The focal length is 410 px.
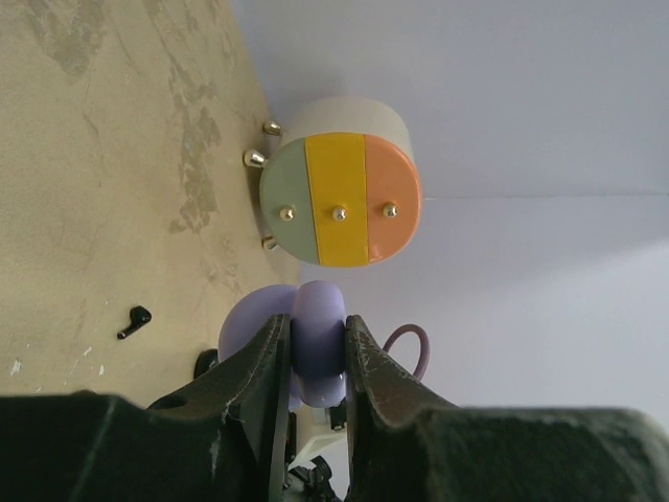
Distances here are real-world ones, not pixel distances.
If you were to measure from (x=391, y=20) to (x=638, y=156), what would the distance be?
2.095ft

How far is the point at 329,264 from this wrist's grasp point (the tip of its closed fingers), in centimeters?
51.7

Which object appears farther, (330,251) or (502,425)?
(330,251)

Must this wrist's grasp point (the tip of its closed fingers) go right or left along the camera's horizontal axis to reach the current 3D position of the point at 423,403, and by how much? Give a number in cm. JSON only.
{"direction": "right", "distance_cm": 2.4}

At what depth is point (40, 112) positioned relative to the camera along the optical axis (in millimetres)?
238

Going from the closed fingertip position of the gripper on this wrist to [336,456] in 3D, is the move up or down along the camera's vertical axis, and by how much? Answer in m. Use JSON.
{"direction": "down", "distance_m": 0.392}

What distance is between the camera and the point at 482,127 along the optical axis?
78.6 centimetres

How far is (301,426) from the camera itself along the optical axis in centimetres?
28.2

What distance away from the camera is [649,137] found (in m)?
0.798

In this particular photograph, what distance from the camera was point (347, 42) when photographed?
610mm

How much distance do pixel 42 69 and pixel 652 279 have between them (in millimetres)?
1163

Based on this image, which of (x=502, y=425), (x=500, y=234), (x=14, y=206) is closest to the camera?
(x=502, y=425)

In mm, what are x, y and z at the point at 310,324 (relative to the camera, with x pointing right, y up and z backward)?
(-10, -24, -139)

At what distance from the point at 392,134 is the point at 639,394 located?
31.79 inches

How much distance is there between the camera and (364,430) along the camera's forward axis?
72mm

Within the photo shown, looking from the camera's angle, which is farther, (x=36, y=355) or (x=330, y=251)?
(x=330, y=251)

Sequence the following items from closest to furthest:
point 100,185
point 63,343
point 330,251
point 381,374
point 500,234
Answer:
point 381,374 → point 63,343 → point 100,185 → point 330,251 → point 500,234

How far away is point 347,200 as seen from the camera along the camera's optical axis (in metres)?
0.589

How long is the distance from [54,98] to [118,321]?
16.0cm

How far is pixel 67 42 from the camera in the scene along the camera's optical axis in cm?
25.9

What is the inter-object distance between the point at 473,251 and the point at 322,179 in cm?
56.1

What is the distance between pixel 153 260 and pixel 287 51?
0.428 metres

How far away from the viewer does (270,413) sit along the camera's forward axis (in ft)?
0.331

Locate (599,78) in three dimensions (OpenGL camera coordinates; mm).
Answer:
(430, 291, -666)

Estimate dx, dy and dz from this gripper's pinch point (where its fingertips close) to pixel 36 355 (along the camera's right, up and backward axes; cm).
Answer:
(-17.0, -3.4, -8.7)

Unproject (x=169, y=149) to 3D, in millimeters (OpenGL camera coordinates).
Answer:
(-161, 100, -384)

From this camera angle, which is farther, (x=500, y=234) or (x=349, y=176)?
(x=500, y=234)
